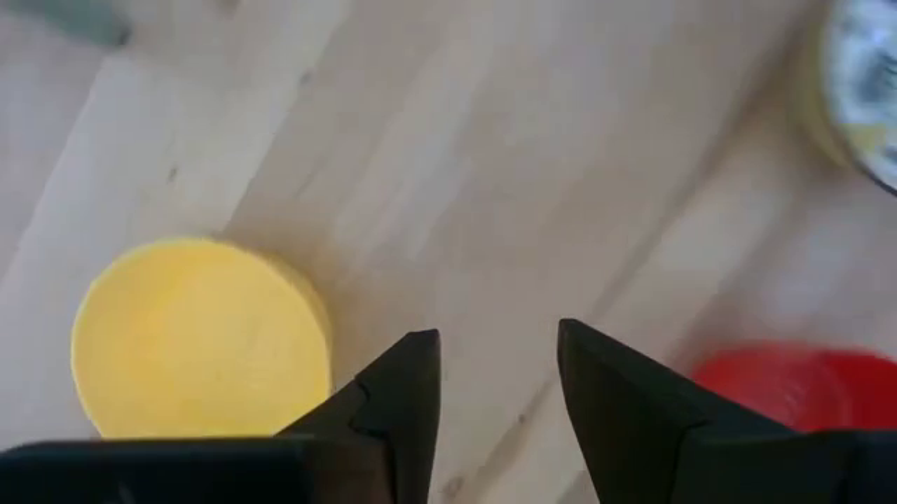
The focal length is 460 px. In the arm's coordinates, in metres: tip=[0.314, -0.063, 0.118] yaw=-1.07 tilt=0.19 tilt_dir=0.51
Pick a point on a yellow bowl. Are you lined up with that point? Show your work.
Yellow bowl: pixel (201, 333)
Where the gripper would land: (473, 255)
Offset right in the picture: about -0.145 m
Offset up in the picture: about -0.042 m
Picture right, in the arm's axes = (cos(yaw), sin(yaw)) = (cos(-1.07), sin(-1.07)) = (0.480, -0.877)
Picture up, in the arm's axes = (-sin(yaw), cos(yaw)) = (0.877, 0.480)
Move = offset right * picture right + offset up * picture up = -0.145 * (0.480, -0.877) + (-0.042) * (0.877, 0.480) = (-0.106, 0.107) m
Goal = tip + move = (0.314, -0.063) + (-0.106, 0.107) = (0.208, 0.044) m
Distance to move = sqrt((-0.106)^2 + 0.107^2) = 0.151 m
Lined up (within 0.02 m)? 0.151 >= 0.02, so no
